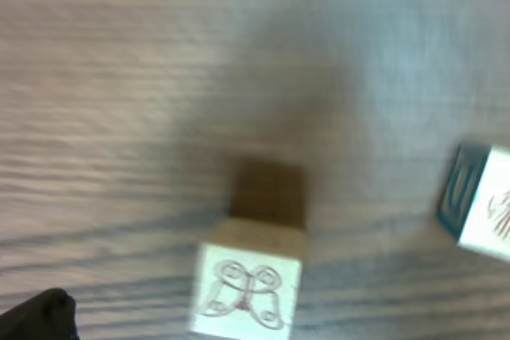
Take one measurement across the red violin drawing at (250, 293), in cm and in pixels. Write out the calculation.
Physical size ≈ 2.0 cm
Endpoints: (213, 286), (278, 299)
Apparent size = √((278 − 213)² + (299 − 286)²) = 66 px
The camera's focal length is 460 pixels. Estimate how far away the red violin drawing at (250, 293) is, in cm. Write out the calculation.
Distance from the camera = focal length × physical size ÷ apparent size = 460 × 2.0 ÷ 66 = 13.9 cm
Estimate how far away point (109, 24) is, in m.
0.16
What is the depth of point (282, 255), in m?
0.14
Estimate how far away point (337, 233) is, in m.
0.17
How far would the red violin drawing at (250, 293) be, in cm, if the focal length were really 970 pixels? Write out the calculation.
Distance from the camera = focal length × physical size ÷ apparent size = 970 × 2.0 ÷ 66 = 29.4 cm
